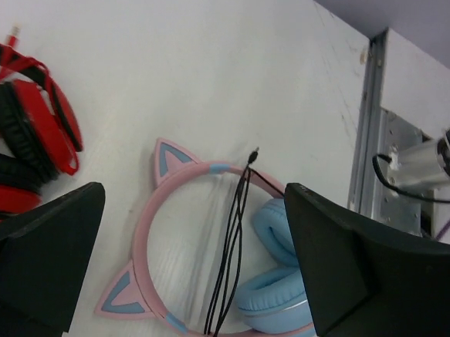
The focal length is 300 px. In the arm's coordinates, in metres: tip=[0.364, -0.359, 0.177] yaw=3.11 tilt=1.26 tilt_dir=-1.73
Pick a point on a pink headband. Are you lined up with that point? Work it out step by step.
Pink headband: pixel (130, 298)
Spot straight below the gripper: (138, 228)
Error right in the image ~ -0.003 m
Error up in the image ~ -0.064 m
Image right, in the arm's axes = (cos(yaw), sin(yaw)) = (cos(3.11), sin(3.11)) = (-1.000, 0.032)
Image up, in the arm's axes = (-sin(yaw), cos(yaw)) = (-0.032, -1.000)
Move = error right * image right + error up * image up = -0.003 * (-1.000, 0.032) + (-0.064) * (-0.032, -1.000) = (0.005, 0.064) m
New position = tip + move = (0.364, -0.359) + (0.005, 0.064) = (0.369, -0.295) m
Distance to move = sqrt(0.005**2 + 0.064**2) = 0.064 m
Lined up (within 0.02 m)? 0.064 >= 0.02, so no
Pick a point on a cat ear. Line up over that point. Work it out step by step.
Cat ear: pixel (173, 157)
Spot straight below the gripper: (138, 228)
Error right in the image ~ 0.032 m
Error up in the image ~ 0.076 m
Image right, in the arm's axes = (cos(yaw), sin(yaw)) = (cos(3.11), sin(3.11)) = (-1.000, 0.032)
Image up, in the arm's axes = (-sin(yaw), cos(yaw)) = (-0.032, -1.000)
Move = error right * image right + error up * image up = 0.032 * (-1.000, 0.032) + 0.076 * (-0.032, -1.000) = (-0.034, -0.075) m
New position = tip + move = (0.364, -0.359) + (-0.034, -0.075) = (0.330, -0.434) m
Distance to move = sqrt((-0.034)**2 + (-0.075)**2) = 0.082 m
Lined up before moving (within 0.02 m)? 0.082 >= 0.02, so no
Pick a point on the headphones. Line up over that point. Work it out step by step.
Headphones: pixel (272, 301)
Spot straight below the gripper: (138, 228)
Error right in the image ~ 0.112 m
Error up in the image ~ -0.066 m
Image right, in the arm's axes = (cos(yaw), sin(yaw)) = (cos(3.11), sin(3.11)) = (-1.000, 0.032)
Image up, in the arm's axes = (-sin(yaw), cos(yaw)) = (-0.032, -1.000)
Move = error right * image right + error up * image up = 0.112 * (-1.000, 0.032) + (-0.066) * (-0.032, -1.000) = (-0.110, 0.070) m
New position = tip + move = (0.364, -0.359) + (-0.110, 0.070) = (0.254, -0.289) m
Distance to move = sqrt((-0.110)**2 + 0.070**2) = 0.130 m
Lined up before moving (within 0.02 m)? 0.130 >= 0.02, so no
